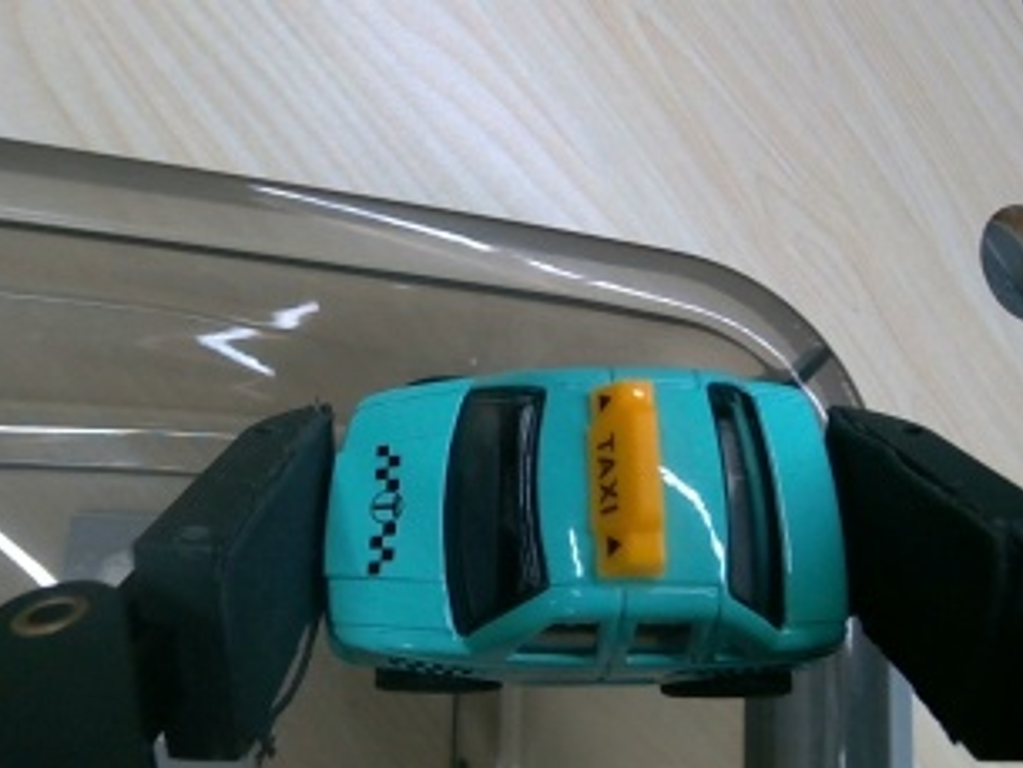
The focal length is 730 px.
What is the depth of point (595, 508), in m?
0.070
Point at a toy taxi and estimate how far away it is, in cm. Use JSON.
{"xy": [578, 524], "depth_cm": 7.0}
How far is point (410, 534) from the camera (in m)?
0.074
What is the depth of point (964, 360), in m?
0.283
